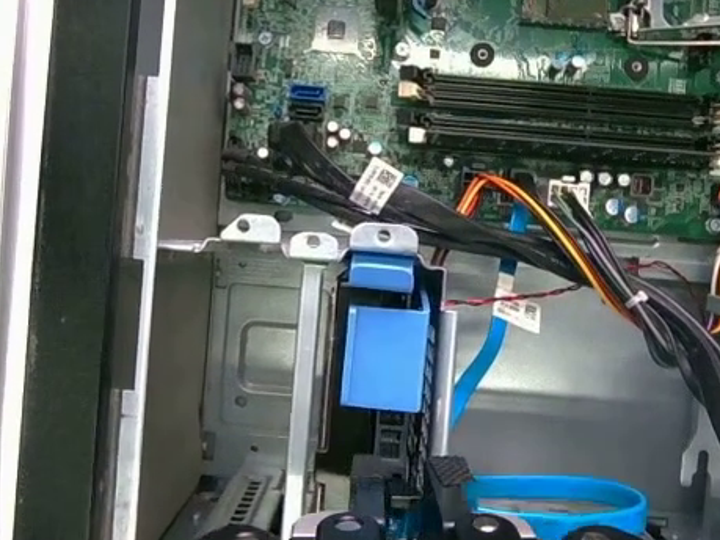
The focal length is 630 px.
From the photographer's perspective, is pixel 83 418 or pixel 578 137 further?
pixel 578 137

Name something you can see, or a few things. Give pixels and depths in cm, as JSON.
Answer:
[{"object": "disk", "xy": [383, 357], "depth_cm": 16.1}]

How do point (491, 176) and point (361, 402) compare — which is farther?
point (491, 176)

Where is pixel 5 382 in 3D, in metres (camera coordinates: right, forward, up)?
(-0.185, 0.326, -0.058)

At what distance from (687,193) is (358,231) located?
0.212m

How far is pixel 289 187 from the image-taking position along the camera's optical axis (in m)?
0.248

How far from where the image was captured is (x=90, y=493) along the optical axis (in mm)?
147

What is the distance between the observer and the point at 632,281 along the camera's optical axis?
0.249 metres

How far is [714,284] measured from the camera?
28.4 cm

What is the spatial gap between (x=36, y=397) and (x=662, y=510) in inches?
11.94

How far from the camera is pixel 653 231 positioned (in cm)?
29.9

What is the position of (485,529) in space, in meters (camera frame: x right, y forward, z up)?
(0.023, 0.116, -0.048)

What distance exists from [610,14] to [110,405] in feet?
0.911

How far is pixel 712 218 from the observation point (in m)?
0.295

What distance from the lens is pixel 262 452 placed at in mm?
319

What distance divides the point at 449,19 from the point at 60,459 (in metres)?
0.249

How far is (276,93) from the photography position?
0.976ft

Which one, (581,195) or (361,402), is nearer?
(361,402)
